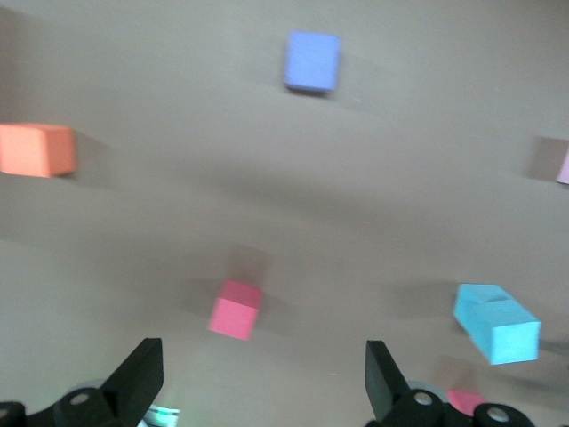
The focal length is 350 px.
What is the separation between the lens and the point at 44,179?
1.699 feet

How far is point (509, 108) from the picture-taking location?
0.475 metres

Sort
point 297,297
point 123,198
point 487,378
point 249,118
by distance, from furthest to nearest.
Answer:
point 487,378, point 297,297, point 123,198, point 249,118

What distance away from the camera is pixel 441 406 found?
0.101 m

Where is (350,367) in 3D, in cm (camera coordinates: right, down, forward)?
(11.3, 26.7, 60.9)

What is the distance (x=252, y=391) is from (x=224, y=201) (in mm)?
361

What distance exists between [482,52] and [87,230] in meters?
0.630

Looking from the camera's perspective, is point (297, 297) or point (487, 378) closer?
point (297, 297)

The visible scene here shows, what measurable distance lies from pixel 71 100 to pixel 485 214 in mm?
629

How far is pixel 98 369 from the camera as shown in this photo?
24.45 inches

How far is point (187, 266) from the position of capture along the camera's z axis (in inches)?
21.91

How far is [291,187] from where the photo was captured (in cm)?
51.4

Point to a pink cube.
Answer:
(236, 310)

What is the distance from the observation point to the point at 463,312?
0.544 meters

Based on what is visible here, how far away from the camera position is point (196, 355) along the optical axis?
1.994ft

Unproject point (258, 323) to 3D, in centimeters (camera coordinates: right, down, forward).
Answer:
(-4.9, 18.0, 58.5)

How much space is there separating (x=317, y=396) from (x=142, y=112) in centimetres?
56.3

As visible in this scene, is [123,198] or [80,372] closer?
[123,198]
